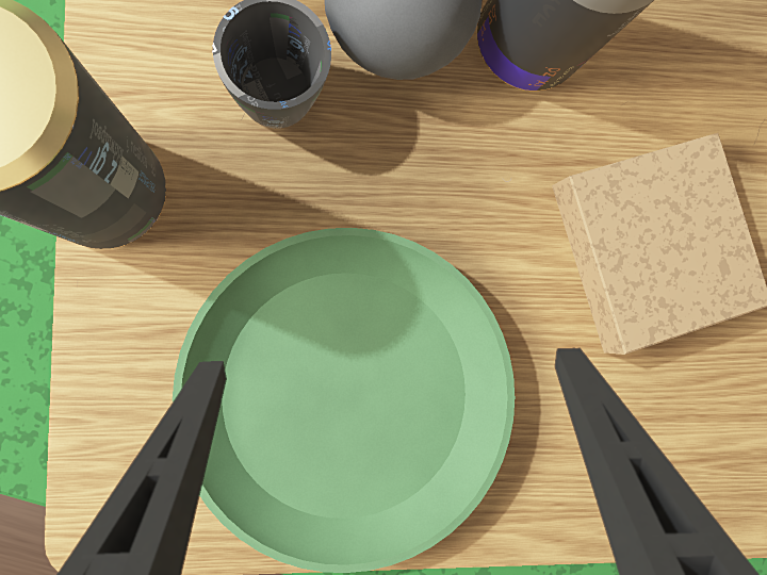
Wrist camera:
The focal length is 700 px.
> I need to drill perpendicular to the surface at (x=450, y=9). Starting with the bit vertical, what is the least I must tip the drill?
about 39 deg
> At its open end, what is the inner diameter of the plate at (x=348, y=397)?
about 13.9 centimetres
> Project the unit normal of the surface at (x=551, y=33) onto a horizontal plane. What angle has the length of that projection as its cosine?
about 0 deg
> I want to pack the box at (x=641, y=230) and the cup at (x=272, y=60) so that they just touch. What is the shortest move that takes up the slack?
about 11.5 centimetres
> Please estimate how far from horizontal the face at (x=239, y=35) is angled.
about 83 deg
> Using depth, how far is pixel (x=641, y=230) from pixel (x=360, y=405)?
about 14.9 centimetres
